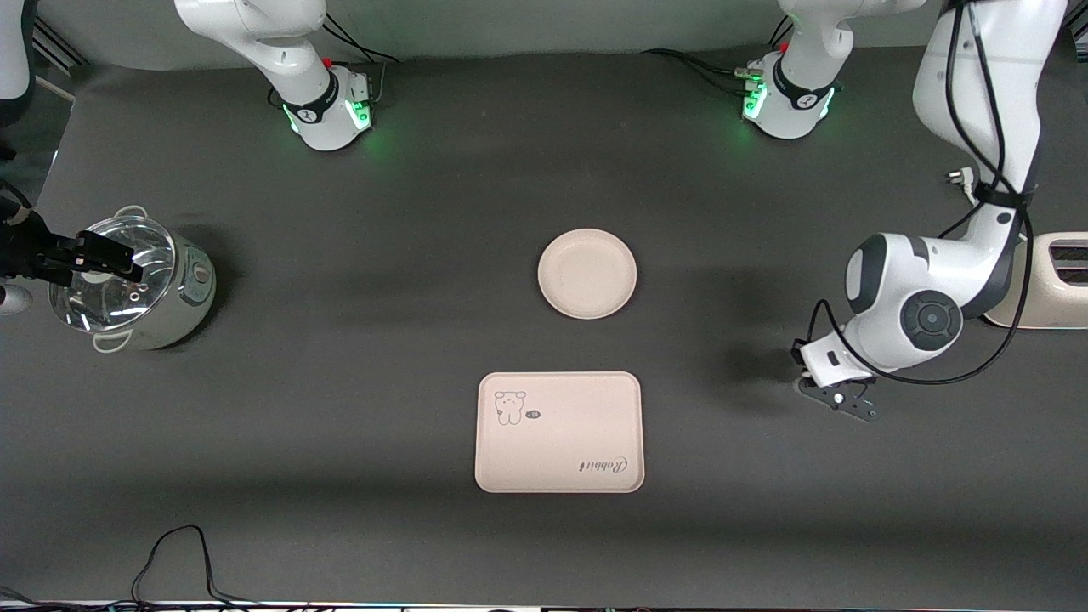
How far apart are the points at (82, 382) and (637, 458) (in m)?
1.100
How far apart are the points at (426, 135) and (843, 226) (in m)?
0.927
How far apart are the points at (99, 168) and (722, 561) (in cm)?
157.0
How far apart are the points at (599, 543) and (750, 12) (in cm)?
117.2
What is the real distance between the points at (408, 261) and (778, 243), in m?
0.766
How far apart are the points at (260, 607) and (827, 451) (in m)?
1.030
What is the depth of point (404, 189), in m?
1.223
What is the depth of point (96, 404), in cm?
108.7
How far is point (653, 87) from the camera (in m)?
1.287
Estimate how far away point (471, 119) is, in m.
1.269
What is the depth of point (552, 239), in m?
1.151
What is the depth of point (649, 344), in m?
1.077
